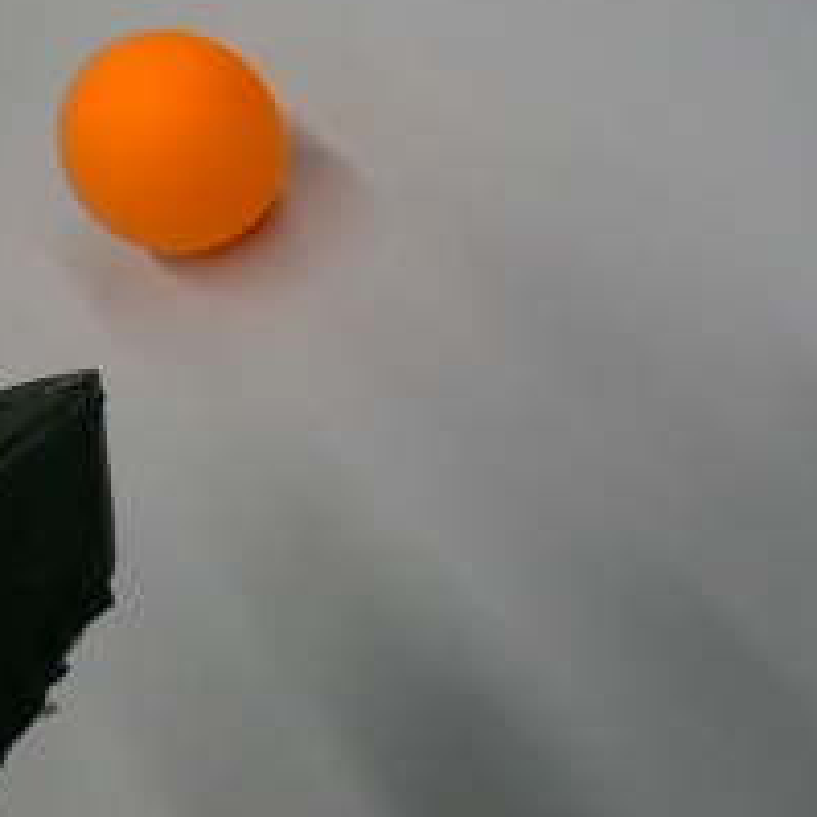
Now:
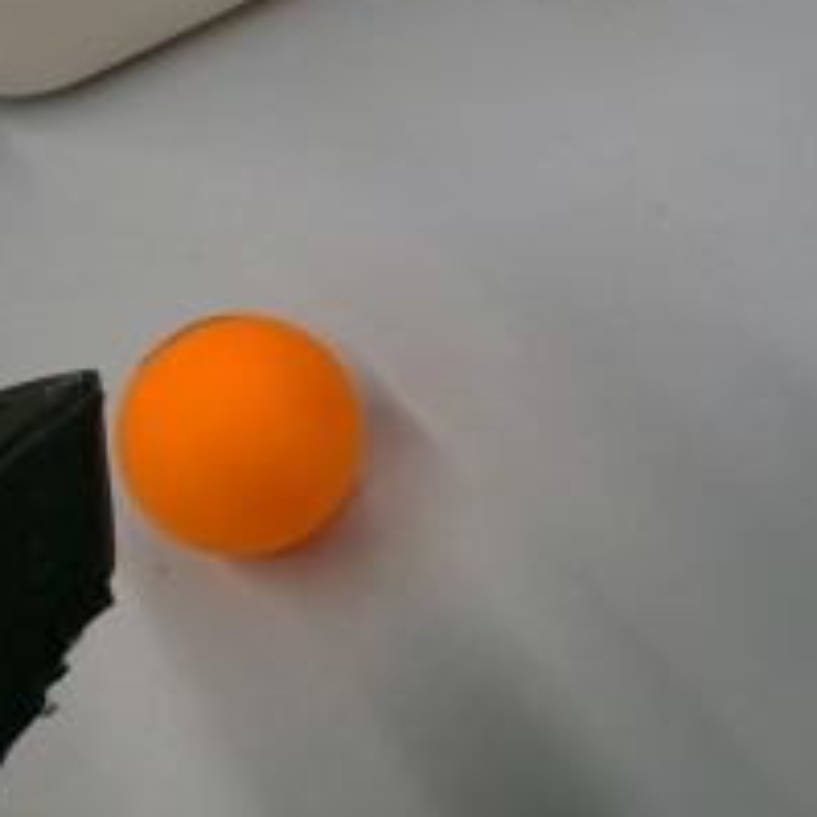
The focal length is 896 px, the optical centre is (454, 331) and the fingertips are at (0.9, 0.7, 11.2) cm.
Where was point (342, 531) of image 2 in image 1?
[274, 245]
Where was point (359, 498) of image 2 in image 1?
[289, 217]
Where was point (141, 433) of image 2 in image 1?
[79, 127]
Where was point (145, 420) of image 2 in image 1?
[82, 115]
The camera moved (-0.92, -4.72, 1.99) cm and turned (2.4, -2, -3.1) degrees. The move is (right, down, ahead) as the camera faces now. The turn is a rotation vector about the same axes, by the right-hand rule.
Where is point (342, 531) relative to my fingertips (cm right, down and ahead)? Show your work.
In image 1: (274, 245)
Lens distortion: small
Corrected for the turn = (274, 245) rotated by (-2.4, 2, 3.1) degrees = (311, 274)
Disparity in y = 274 - 531 = -257 px
Pixels from centre = 274 - 331 = -57 px
Depth = (focal length * move down - pixels from centre * move ahead) / disparity = (896 * (-4.72) - (-57) * 1.99) / (-257) = (-4229.12 - (-113.43)) / (-257) = -4115.69 / (-257) = 16.0 cm
Right of the camera = (x - centre x) * depth / focal length = (342 - 454) * 16.0 / 896 = -2.0 cm
Down from the camera = (y - centre y) * depth / focal length = (531 - 331) * 16.0 / 896 = 3.6 cm
From the fingertips = (right, down, depth) - fingertips = (-2.0, 3.6, 16.0) - (0.9, 0.7, 11.2) = (-2.9, 2.9, 4.8) cm
Between the fingers? no
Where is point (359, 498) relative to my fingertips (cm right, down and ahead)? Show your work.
In image 1: (289, 217)
Lens distortion: small
Corrected for the turn = (289, 217) rotated by (-2.4, 2, 3.1) degrees = (327, 248)
Disparity in y = 248 - 498 = -250 px
Pixels from centre = 248 - 331 = -83 px
Depth = (focal length * move down - pixels from centre * move ahead) / disparity = (896 * (-4.72) - (-83) * 1.99) / (-250) = (-4229.12 - (-165.17)) / (-250) = -4063.95 / (-250) = 16.3 cm
Right of the camera = (x - centre x) * depth / focal length = (359 - 454) * 16.3 / 896 = -1.7 cm
Down from the camera = (y - centre y) * depth / focal length = (498 - 331) * 16.3 / 896 = 3.0 cm
From the fingertips = (right, down, depth) - fingertips = (-1.7, 3.0, 16.3) - (0.9, 0.7, 11.2) = (-2.6, 2.3, 5.1) cm
Between the fingers? no
